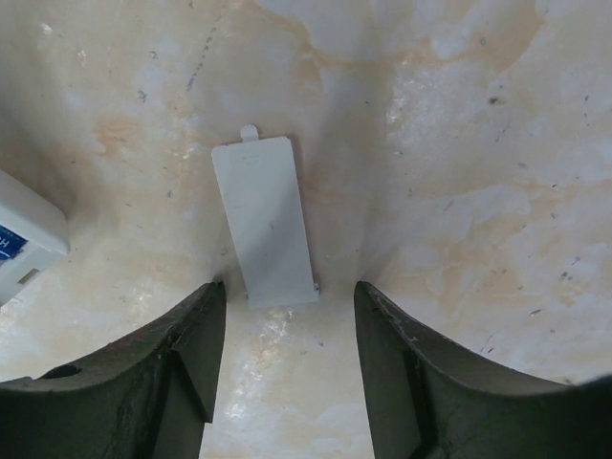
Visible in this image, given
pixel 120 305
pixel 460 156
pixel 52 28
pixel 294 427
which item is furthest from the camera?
pixel 294 427

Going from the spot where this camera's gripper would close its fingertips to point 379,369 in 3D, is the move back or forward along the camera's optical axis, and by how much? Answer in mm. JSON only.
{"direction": "back", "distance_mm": 47}

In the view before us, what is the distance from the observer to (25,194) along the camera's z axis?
119mm

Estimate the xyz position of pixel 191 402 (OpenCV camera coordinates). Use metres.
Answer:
(-0.028, 0.042, 0.098)

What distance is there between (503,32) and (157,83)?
9.4cm

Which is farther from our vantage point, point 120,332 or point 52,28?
point 120,332

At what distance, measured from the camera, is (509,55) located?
0.11 metres

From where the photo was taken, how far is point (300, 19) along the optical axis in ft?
0.35

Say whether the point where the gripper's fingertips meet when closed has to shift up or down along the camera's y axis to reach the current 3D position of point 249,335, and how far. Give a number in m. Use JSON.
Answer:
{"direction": "down", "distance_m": 0.020}

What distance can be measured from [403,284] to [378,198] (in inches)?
1.44

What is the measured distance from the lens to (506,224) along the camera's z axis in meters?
0.14

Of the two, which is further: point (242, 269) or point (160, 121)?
point (242, 269)

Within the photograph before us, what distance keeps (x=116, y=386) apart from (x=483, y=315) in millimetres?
138

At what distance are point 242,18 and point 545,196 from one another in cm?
10.7

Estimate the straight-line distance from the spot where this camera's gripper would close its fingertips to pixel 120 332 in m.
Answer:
0.07

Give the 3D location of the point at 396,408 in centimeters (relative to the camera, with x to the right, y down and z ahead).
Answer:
(1.8, 3.7, 8.5)

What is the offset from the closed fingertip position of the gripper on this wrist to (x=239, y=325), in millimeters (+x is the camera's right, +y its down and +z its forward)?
(-19, 16, 10)

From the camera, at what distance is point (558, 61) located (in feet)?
0.37

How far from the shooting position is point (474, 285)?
0.496ft

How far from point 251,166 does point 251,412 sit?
118 mm

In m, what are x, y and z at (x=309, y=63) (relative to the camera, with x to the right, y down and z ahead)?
(0.001, -0.045, 0.112)

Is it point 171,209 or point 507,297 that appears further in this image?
point 507,297

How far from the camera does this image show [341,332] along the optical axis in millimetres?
161

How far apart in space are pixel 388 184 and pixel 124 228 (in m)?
0.09

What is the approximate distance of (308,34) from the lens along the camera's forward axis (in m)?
0.11

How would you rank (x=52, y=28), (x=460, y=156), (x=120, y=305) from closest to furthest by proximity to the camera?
(x=52, y=28) < (x=460, y=156) < (x=120, y=305)

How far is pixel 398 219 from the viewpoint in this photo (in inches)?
5.39
